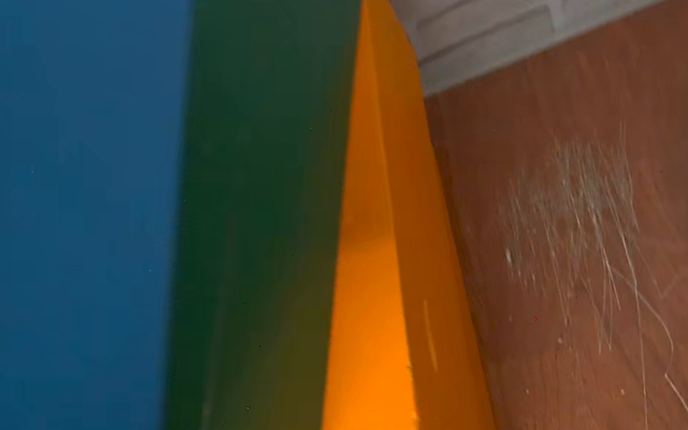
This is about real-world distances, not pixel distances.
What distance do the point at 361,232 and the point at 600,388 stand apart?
26.1 centimetres

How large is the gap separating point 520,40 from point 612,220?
217mm

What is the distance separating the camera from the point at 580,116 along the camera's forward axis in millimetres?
484

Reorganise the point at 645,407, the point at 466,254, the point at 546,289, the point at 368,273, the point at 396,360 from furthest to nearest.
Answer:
the point at 466,254 > the point at 546,289 > the point at 645,407 > the point at 368,273 > the point at 396,360

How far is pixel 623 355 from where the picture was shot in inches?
15.07

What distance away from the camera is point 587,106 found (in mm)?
484

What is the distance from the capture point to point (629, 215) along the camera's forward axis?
0.424 meters

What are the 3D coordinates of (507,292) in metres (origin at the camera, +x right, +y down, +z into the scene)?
(0.147, 0.066, 0.446)

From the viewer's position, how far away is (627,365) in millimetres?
380

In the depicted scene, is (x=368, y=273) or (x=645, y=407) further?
(x=645, y=407)

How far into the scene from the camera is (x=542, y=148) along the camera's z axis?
0.488m

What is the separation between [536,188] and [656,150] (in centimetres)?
10.2

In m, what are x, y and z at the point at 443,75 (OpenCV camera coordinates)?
(0.112, -0.145, 0.574)

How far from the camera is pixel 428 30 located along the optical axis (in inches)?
21.72

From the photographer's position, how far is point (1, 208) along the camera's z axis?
0.095 m

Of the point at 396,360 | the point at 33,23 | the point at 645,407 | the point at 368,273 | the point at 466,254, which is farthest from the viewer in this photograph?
the point at 466,254

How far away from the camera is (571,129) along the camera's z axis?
18.99 inches

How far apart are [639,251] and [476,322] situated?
14.4 cm

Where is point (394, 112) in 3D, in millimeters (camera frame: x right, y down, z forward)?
(30, -57, 309)

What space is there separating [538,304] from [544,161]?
0.132 m

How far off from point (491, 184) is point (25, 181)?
17.67 inches

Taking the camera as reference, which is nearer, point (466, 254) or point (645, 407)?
point (645, 407)

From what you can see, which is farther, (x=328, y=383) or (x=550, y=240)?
(x=550, y=240)
